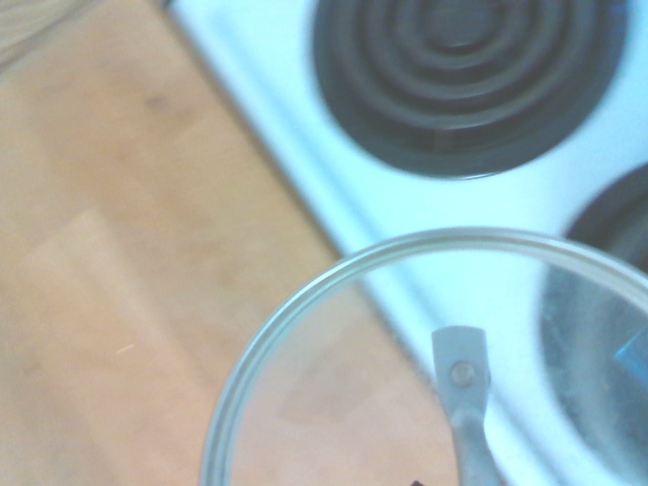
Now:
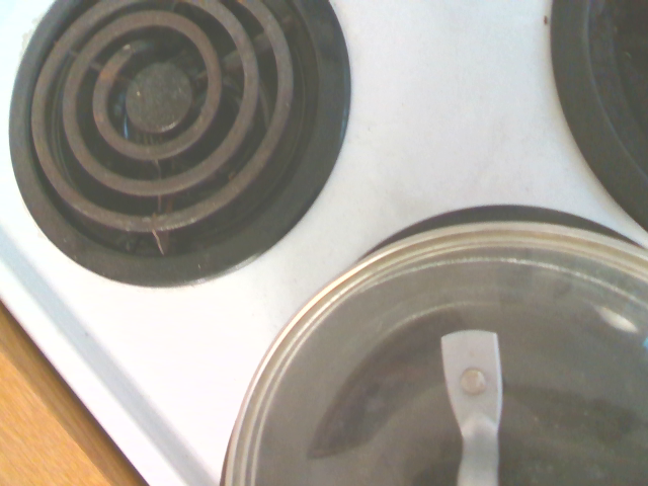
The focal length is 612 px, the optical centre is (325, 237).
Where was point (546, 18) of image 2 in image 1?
out of view
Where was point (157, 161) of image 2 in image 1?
[451, 71]
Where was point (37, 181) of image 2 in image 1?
[334, 74]
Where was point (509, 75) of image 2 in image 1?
out of view
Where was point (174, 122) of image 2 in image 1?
[471, 39]
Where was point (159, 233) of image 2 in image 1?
[443, 132]
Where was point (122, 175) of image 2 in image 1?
[415, 79]
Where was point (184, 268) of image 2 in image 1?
[462, 166]
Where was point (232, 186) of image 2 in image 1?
[521, 101]
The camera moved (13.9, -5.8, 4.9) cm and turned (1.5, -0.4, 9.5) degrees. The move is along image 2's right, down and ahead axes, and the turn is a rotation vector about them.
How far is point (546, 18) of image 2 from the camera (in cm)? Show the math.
Match in image 1: out of view, so can't triangulate
Depth ≈ 28.0 cm
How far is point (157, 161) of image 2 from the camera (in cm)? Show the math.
Match in image 1: (451, 71)
Lens distortion: small
Corrected for the turn = (451, 71) rotated by (-1.5, 0.4, -9.5) degrees = (427, 69)
Shift in x = 427 - 157 = 270 px
Pixels from centre = 427 - 325 = 102 px
Depth = (focal length × move right - pixels from centre × move ahead) / shift = (612 × 13.9 - 102 × 4.9) / 270 = (8506.8 - 499.8) / 270 = 8007 / 270 = 29.7 cm
